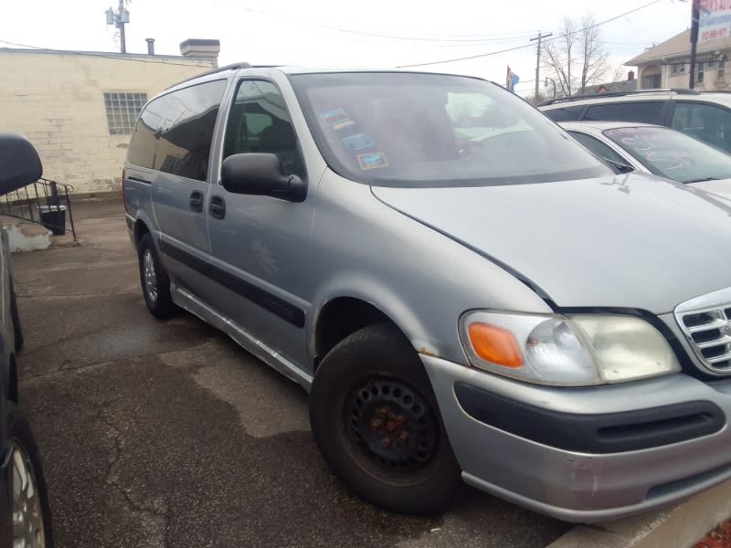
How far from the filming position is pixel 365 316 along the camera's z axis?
265 cm

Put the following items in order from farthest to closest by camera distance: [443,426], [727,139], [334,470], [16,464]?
1. [727,139]
2. [334,470]
3. [443,426]
4. [16,464]

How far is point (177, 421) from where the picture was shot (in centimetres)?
328

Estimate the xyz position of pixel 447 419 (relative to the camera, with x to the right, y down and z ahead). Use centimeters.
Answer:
(27, 47, 206)

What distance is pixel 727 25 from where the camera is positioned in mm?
23281

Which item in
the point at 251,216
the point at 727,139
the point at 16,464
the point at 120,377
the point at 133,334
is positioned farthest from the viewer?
the point at 727,139

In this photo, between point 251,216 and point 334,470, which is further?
point 251,216

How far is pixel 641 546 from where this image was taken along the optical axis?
2072mm

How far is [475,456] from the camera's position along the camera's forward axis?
6.64 feet

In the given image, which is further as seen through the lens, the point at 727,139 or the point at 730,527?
the point at 727,139

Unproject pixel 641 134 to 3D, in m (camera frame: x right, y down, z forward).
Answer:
(2.37, -1.19, 5.45)

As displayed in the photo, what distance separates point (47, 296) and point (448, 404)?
5341mm

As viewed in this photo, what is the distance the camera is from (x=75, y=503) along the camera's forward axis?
101 inches

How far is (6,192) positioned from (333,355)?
133 centimetres

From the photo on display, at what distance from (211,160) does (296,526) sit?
2115 mm

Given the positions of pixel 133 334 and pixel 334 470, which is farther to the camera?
pixel 133 334

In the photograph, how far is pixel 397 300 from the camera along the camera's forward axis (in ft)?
7.29

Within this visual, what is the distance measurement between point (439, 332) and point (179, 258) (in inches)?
102

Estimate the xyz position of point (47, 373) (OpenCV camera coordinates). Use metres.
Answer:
(-2.02, 0.63, 4.04)

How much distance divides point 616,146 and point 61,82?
1534cm

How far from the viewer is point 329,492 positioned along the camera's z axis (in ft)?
8.51

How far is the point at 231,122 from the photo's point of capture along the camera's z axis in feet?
11.7

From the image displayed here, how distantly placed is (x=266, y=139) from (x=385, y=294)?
1.33m
